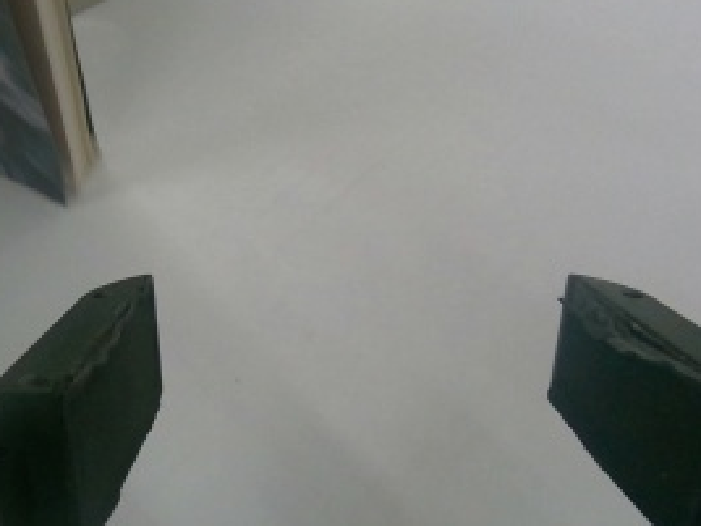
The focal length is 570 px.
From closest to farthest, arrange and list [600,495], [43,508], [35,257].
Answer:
[43,508], [600,495], [35,257]

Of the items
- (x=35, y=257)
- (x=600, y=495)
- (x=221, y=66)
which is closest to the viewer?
(x=600, y=495)

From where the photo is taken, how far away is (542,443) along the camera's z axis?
179 mm

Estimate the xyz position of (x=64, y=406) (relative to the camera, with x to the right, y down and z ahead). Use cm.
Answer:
(-3.3, 1.7, 6.3)

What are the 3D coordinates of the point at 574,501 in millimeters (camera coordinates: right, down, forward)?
(65, 70, 170)

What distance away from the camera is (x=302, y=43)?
28.4 cm

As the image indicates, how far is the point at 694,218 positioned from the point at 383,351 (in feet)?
0.434

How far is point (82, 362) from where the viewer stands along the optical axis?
0.069m

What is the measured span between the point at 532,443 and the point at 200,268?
128 millimetres

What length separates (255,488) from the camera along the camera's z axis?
0.169 meters

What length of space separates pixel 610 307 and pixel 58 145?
191 mm

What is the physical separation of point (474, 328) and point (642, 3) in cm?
21.5

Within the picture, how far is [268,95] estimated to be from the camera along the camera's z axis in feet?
0.861

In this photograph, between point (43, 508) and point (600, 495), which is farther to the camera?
point (600, 495)

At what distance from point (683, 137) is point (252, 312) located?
7.64 inches

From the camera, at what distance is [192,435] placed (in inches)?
6.96

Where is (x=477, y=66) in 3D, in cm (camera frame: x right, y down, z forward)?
(5.9, -9.2, 27.4)

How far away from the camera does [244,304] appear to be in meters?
0.201

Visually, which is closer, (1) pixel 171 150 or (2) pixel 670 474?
(2) pixel 670 474

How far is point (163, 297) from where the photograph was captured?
20.2cm

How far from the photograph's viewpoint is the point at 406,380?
18.8 centimetres

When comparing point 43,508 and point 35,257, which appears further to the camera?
point 35,257

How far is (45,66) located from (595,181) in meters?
0.205
